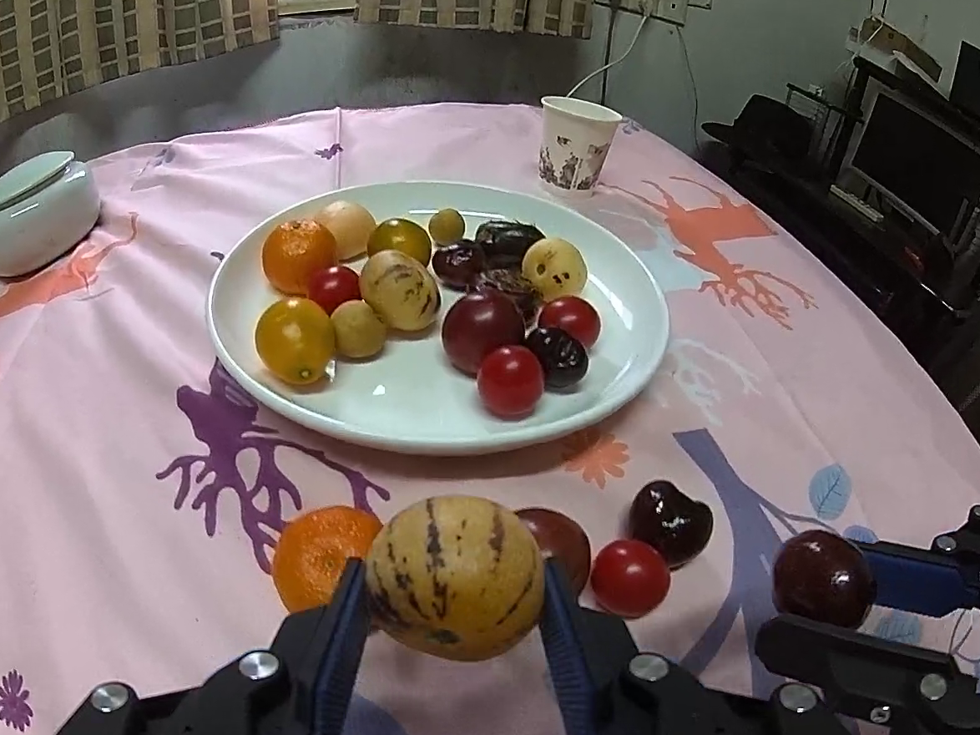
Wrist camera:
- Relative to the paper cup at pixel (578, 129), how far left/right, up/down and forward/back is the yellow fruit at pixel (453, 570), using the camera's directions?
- 4.1 in to the left, 11.0 in down and 10.2 in back
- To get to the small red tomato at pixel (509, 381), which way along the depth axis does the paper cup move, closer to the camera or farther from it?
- closer
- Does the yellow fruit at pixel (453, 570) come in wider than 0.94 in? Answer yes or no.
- yes
